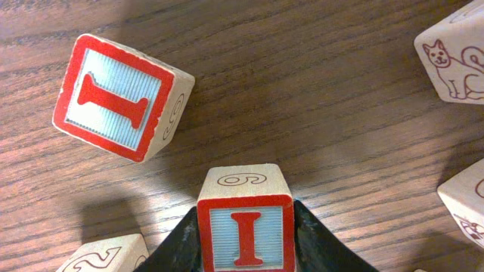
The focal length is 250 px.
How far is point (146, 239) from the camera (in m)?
0.112
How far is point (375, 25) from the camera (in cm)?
9.4
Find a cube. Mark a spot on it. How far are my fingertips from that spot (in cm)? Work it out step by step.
Where the fingertips would meet: at (239, 225), depth ≈ 9.5 cm
Cube: at (125, 94), depth ≈ 7.0 cm
Forward = object depth - fingertip depth = 7.0 - 9.5 = -2.5 cm
Right of the fingertips ≈ -3.2 cm
Down from the fingertips ≈ -4.7 cm
Straight-line distance = √(forward² + right² + down²) = √((-2.5)² + (-3.2)² + (-4.7)²) = 6.2 cm
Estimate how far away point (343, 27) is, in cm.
9.4
